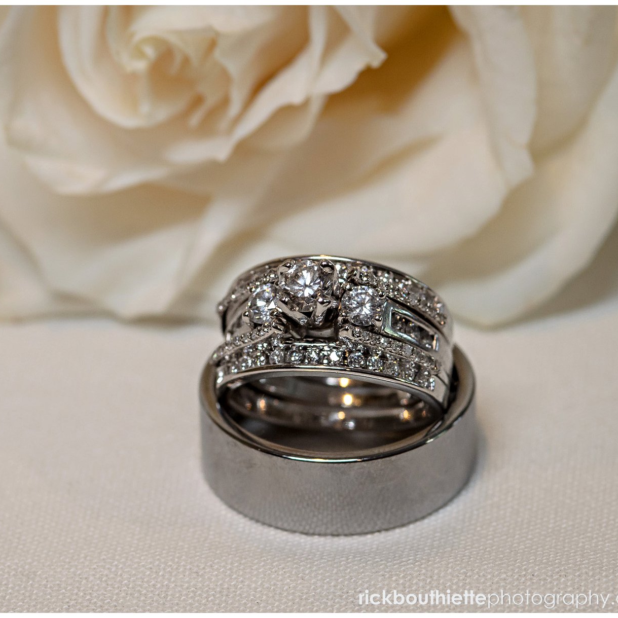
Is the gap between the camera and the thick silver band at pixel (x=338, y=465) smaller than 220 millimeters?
Yes
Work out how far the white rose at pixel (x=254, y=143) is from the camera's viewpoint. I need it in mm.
154 millimeters
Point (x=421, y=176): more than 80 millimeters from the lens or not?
Yes
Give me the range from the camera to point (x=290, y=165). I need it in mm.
158 millimeters
